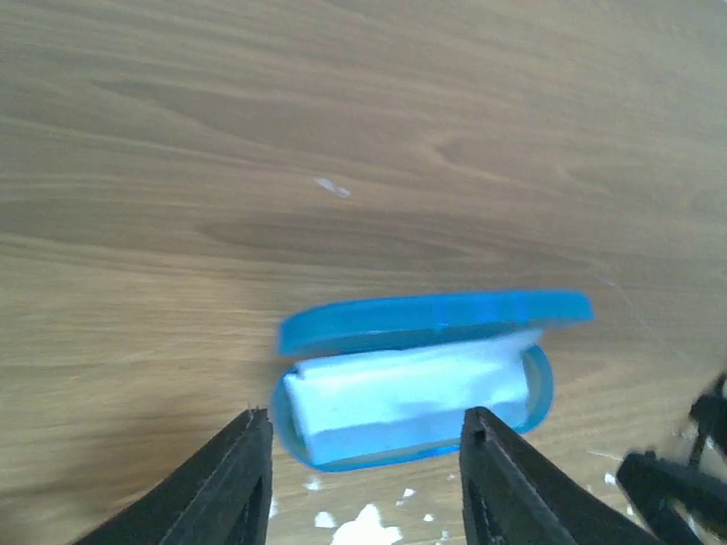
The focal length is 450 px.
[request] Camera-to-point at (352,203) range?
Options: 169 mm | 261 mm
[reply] 261 mm
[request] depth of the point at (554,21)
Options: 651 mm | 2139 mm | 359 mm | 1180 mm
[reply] 359 mm
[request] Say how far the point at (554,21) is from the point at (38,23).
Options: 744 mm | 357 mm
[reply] 357 mm
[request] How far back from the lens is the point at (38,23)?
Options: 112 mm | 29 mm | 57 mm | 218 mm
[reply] 218 mm
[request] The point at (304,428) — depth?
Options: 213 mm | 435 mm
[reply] 213 mm
